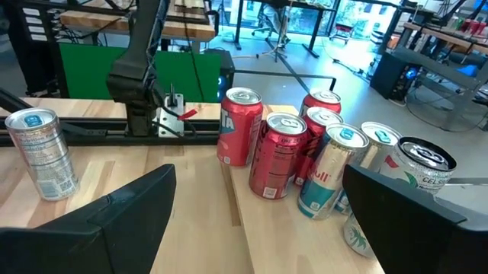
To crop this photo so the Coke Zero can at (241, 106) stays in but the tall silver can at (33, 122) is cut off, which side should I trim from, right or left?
left
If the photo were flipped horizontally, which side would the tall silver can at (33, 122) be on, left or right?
right
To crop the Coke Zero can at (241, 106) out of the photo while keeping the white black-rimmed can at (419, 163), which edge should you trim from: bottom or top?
top
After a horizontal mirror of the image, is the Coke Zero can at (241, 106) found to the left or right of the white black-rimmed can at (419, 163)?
right
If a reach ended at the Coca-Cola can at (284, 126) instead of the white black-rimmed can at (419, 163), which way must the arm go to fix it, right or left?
right
